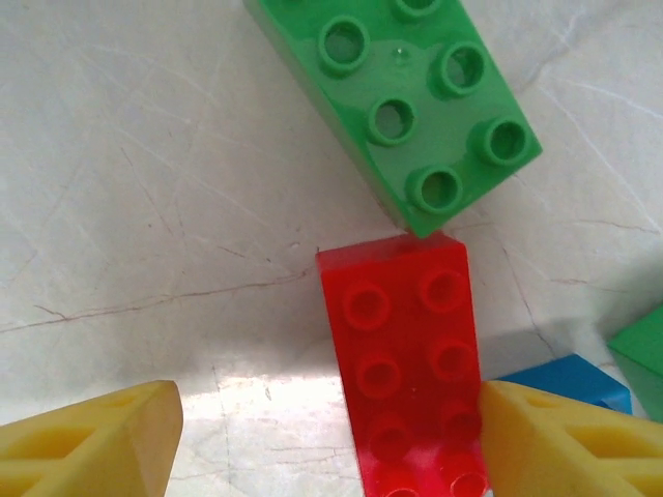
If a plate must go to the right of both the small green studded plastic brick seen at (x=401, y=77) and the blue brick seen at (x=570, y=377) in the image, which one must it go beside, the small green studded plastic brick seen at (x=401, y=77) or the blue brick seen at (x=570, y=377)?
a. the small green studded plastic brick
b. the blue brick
b. the blue brick
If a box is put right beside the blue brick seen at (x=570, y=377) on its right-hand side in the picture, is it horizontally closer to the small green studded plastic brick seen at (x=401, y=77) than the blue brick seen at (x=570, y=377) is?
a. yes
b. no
b. no
